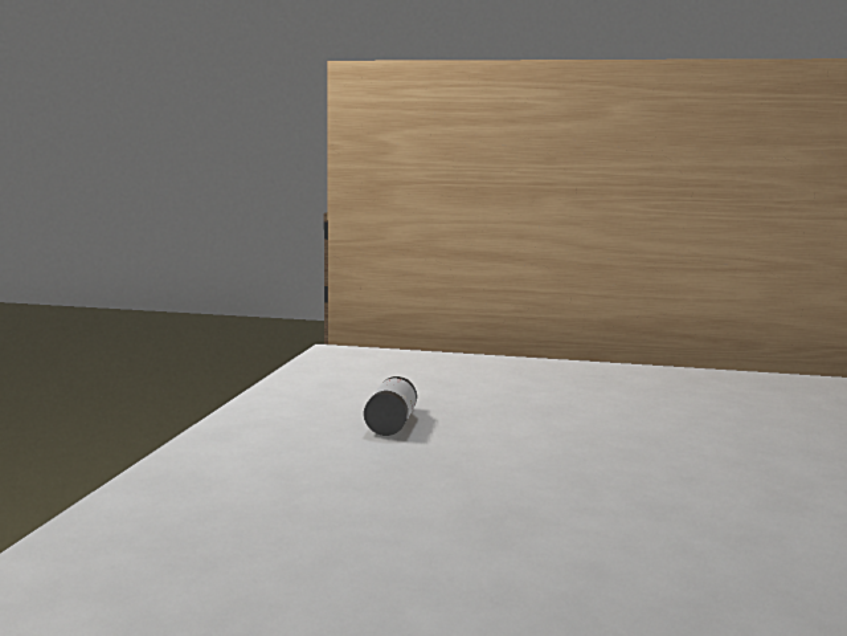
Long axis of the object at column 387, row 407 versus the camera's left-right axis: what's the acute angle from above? About 81 deg
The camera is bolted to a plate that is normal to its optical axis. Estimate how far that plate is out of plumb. About 11 deg
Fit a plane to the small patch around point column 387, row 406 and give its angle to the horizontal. About 90 deg
